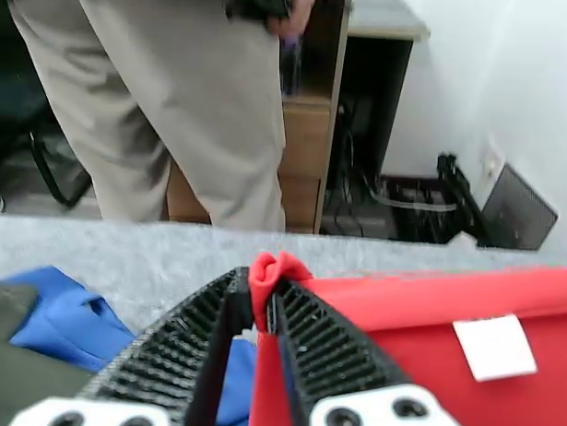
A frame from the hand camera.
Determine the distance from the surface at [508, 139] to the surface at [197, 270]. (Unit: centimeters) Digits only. 85.6
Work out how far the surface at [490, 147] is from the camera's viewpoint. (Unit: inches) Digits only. 39.9
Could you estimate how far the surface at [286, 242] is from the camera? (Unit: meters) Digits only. 0.361
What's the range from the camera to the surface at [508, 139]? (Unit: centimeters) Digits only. 94.2
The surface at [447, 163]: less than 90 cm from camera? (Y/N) N.
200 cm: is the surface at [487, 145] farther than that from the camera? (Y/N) N.
